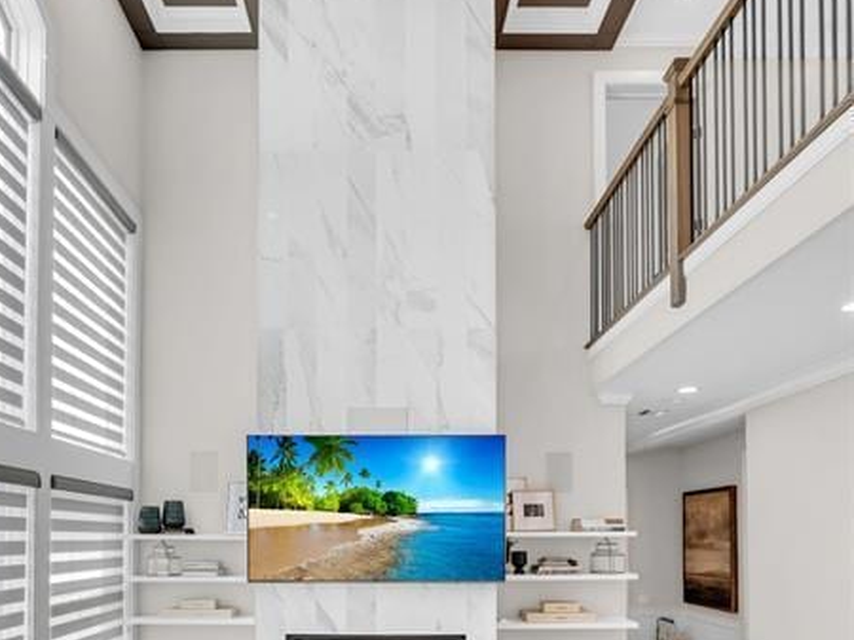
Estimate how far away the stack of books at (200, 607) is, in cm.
600.4
